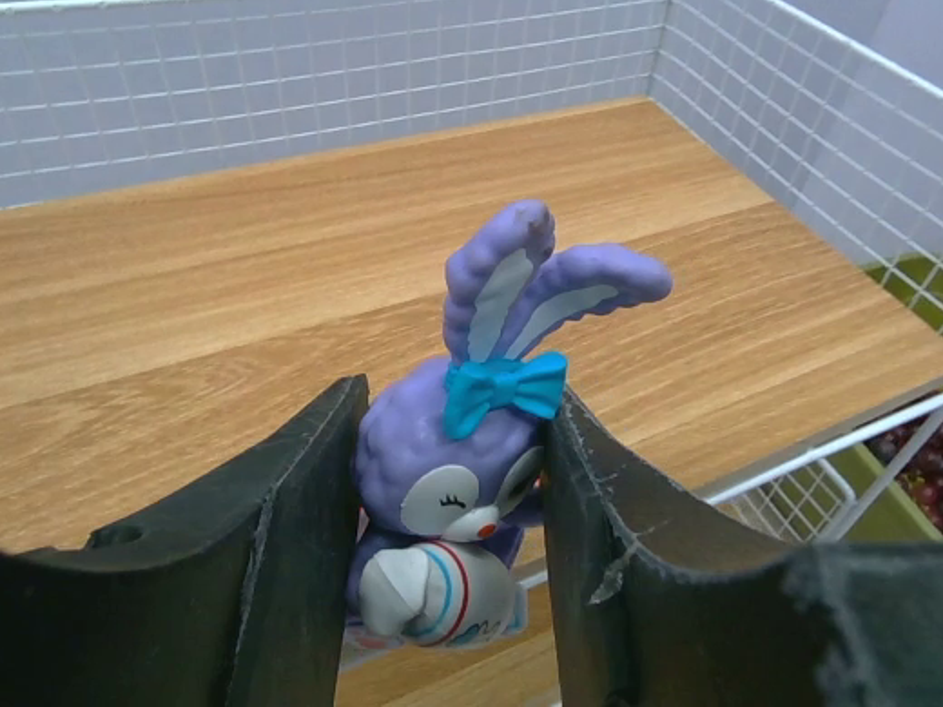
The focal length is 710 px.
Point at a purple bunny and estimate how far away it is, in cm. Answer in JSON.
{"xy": [448, 461], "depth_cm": 11.4}
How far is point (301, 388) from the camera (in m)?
0.20
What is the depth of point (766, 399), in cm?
21.2
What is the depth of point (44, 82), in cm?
23.5
